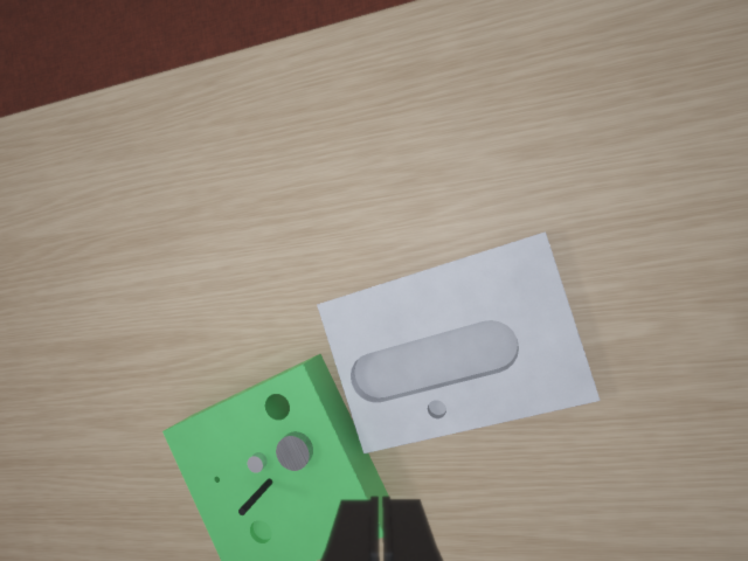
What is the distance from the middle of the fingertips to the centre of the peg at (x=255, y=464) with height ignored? 175 mm
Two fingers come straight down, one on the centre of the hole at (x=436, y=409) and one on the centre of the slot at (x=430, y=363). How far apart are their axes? 35 mm
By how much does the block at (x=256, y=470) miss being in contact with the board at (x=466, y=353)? 4 mm
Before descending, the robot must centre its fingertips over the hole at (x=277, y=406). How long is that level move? 140 mm
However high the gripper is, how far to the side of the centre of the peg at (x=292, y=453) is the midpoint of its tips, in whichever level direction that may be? 142 mm
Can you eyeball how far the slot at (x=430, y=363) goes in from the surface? 12 mm
